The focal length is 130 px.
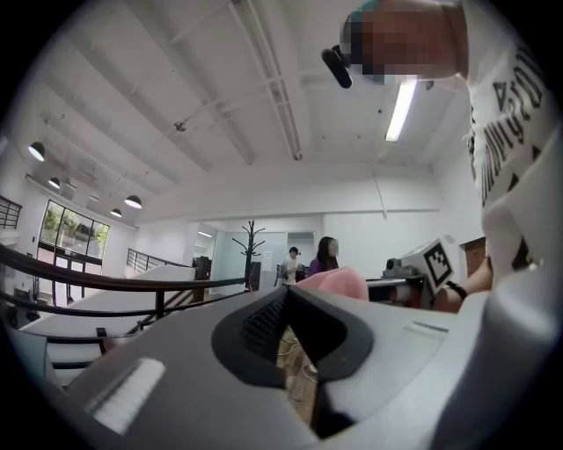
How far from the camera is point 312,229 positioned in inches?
165.14

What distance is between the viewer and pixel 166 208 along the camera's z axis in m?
3.664

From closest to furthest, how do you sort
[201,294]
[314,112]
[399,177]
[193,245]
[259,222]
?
[314,112], [399,177], [201,294], [193,245], [259,222]

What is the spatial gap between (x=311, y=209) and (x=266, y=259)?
2.699 metres

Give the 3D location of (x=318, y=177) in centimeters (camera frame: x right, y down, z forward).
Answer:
(68.4, -89.9, 249.4)

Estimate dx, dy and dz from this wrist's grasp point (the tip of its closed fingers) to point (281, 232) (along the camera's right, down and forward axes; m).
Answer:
(-0.055, 0.257, 4.375)

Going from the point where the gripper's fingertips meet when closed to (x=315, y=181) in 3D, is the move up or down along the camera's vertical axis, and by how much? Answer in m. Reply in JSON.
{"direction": "up", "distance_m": 0.874}

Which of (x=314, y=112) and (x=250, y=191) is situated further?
(x=250, y=191)

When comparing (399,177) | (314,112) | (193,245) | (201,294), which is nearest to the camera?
(314,112)

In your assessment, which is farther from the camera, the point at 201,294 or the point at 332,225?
the point at 201,294

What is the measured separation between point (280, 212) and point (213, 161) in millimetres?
2453

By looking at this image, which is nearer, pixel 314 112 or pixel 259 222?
pixel 314 112

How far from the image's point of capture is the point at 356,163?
2.373 metres

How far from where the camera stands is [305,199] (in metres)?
2.414

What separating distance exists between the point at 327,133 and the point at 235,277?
4.918 metres

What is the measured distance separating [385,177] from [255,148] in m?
2.798

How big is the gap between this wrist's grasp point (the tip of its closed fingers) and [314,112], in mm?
2540

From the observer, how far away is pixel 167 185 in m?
3.748

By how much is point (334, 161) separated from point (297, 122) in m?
1.086

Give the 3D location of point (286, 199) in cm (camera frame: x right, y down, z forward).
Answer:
(5.8, -46.9, 251.7)

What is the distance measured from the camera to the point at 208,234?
4.450 metres

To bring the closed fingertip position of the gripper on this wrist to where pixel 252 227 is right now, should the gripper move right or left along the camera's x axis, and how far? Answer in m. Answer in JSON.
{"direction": "left", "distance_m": 0.364}

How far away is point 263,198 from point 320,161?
1435 millimetres

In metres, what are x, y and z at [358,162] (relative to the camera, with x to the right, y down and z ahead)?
(1.535, -1.256, 2.358)

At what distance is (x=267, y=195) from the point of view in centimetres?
265.7

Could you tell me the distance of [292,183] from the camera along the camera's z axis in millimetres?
2604

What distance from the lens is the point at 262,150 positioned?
2.780 metres
